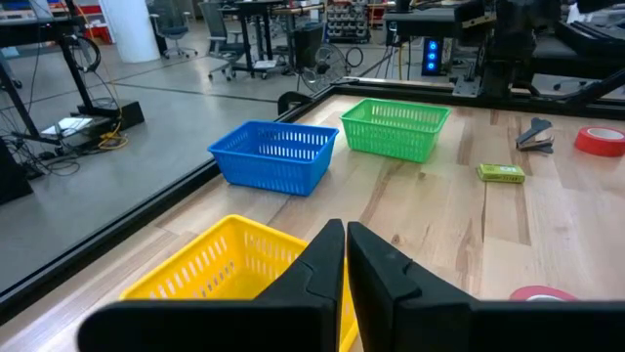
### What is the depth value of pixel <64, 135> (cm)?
Somewhere near 234.0 cm.

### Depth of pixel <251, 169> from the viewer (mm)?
Roughly 408 mm from the viewpoint.

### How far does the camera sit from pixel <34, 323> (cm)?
The depth is 26.7 cm.

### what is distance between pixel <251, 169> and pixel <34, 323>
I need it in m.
Straight line: 0.250 m.

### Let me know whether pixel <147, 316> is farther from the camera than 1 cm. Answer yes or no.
Yes

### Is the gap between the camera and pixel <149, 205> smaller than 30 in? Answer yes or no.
Yes

